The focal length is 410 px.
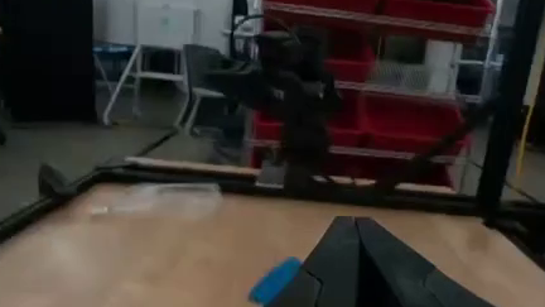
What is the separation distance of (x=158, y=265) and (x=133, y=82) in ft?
15.573

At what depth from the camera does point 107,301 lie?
0.427 meters

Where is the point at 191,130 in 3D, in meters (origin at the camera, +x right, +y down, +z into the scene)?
(-0.608, -0.172, 3.213)

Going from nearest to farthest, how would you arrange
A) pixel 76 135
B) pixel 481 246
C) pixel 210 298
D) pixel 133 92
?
pixel 210 298, pixel 481 246, pixel 76 135, pixel 133 92

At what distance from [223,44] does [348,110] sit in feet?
9.913

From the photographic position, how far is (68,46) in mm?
4348

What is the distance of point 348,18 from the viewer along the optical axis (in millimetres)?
1933

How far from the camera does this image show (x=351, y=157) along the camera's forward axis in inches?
84.17

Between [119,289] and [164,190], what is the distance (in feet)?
1.034

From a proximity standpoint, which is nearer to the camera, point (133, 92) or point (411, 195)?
point (411, 195)

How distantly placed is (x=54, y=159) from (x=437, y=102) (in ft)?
9.374

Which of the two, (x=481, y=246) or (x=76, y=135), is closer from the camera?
(x=481, y=246)

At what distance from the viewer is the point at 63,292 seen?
17.25 inches

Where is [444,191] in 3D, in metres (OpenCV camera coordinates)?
(0.380, 0.083, 0.862)

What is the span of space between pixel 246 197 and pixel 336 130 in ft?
4.414

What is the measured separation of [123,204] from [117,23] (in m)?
4.585

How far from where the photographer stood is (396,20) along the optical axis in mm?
1930

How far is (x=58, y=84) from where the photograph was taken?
4.337m

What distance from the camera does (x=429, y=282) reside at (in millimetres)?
65

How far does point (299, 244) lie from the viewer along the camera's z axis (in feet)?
1.905

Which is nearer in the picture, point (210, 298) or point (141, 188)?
point (210, 298)

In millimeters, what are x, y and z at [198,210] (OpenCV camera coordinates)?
(-116, 92, 672)

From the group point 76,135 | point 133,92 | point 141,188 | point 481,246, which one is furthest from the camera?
point 133,92
